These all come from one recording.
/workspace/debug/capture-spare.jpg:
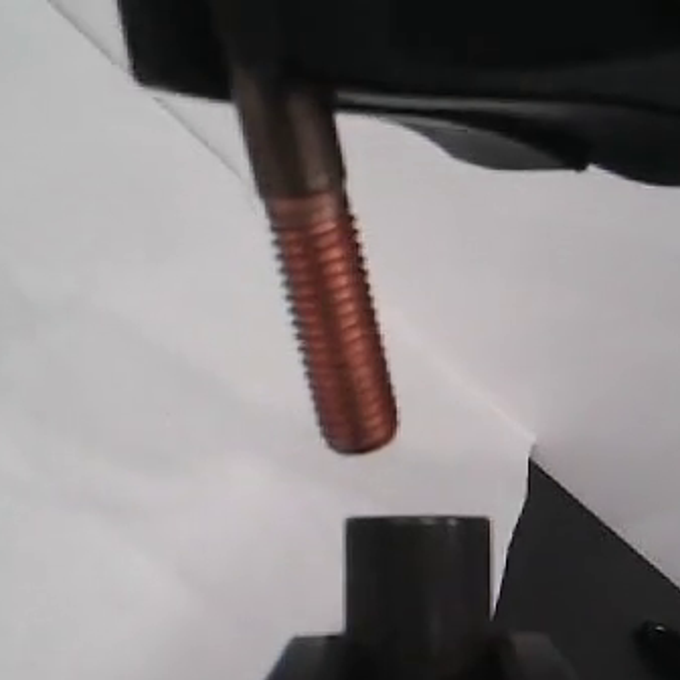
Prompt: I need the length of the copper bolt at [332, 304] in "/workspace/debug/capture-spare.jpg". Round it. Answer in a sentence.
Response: Tip to tip, the copper bolt at [332, 304] in "/workspace/debug/capture-spare.jpg" measures about 4 centimetres.

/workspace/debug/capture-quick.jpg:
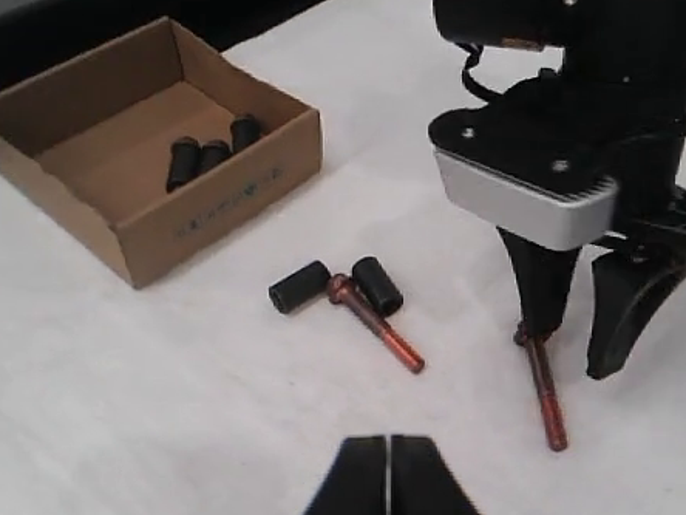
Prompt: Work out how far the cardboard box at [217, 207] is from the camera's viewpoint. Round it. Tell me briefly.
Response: The depth at the cardboard box at [217, 207] is 45 centimetres.

